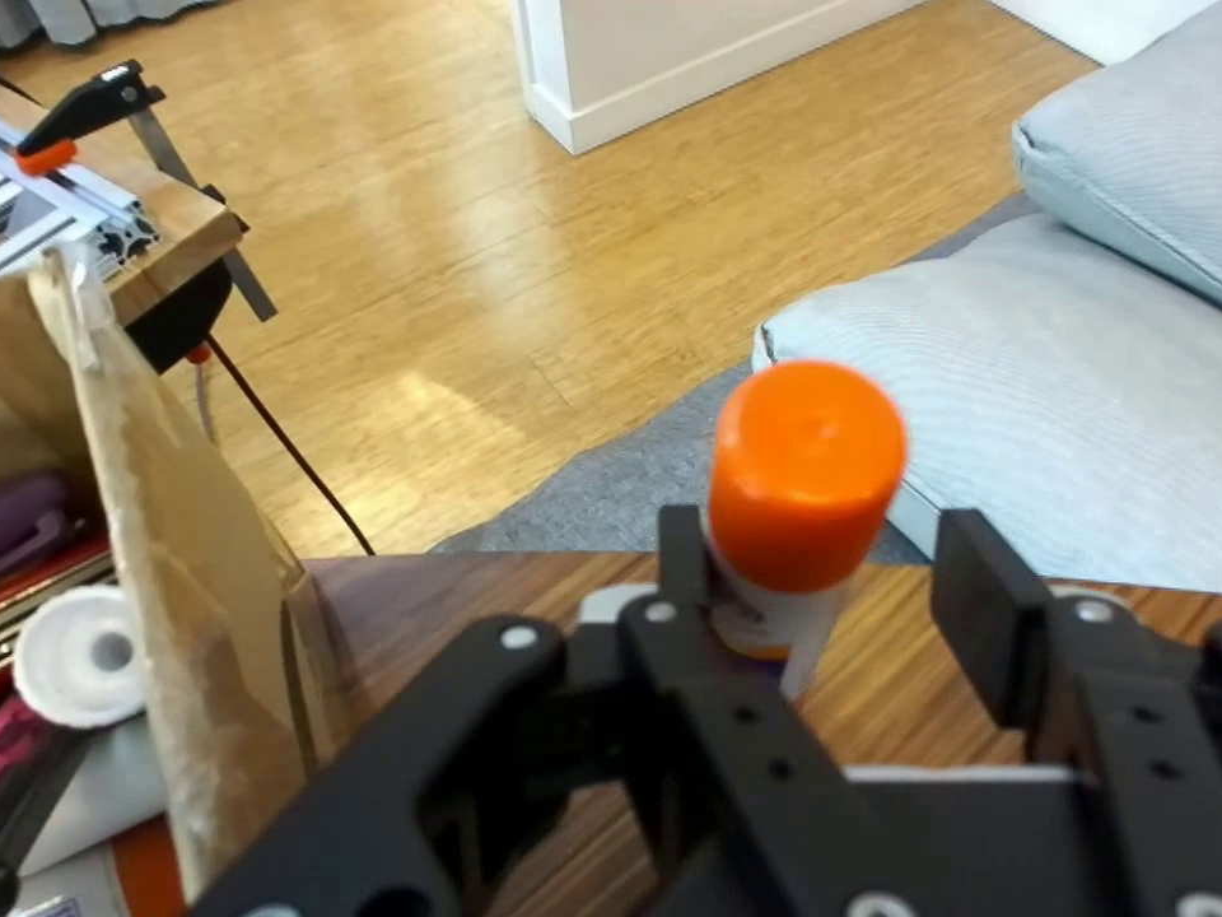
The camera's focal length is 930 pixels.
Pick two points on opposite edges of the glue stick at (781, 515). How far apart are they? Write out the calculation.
Physical size ~ 2.7 cm
Endpoints: (712, 483), (866, 555)
Size in pixels = sqrt((866 - 712)**2 + (555 - 483)**2) = 170 px
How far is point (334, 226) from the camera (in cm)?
181.5
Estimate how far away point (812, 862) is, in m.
0.074
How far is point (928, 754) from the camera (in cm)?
21.0
